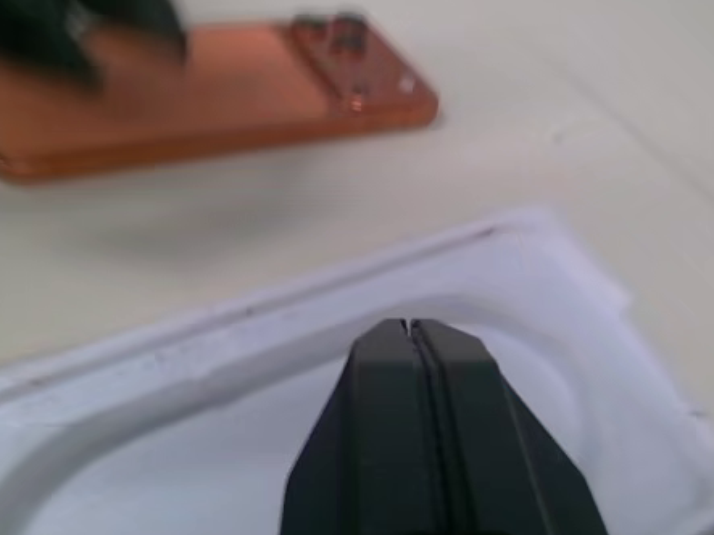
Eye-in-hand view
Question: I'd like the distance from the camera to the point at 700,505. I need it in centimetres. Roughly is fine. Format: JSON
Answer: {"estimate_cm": 14}

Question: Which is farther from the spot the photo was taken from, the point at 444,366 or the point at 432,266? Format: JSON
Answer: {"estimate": "point at 432,266"}

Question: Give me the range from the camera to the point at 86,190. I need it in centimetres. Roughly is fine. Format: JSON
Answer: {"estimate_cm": 20}

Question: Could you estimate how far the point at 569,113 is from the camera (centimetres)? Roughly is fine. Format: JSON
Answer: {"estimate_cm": 29}

